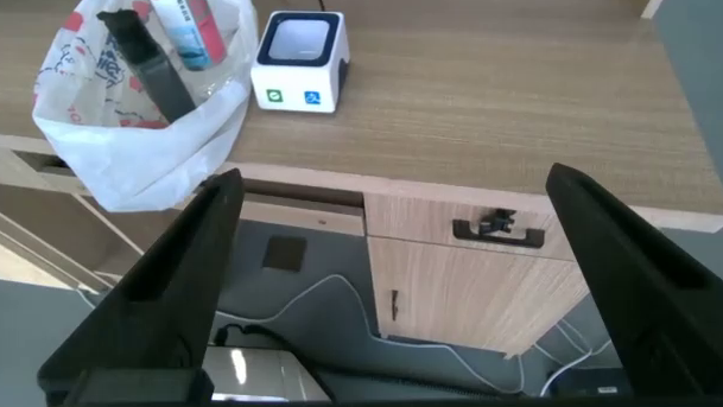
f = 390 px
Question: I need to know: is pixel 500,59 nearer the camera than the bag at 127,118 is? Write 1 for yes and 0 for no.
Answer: 0

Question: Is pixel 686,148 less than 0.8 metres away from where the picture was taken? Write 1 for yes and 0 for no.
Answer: 1

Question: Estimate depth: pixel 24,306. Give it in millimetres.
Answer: 1073 millimetres

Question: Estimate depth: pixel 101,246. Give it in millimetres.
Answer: 1046 millimetres

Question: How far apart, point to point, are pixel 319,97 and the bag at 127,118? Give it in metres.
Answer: 0.216 metres

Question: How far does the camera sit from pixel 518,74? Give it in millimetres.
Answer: 500 millimetres

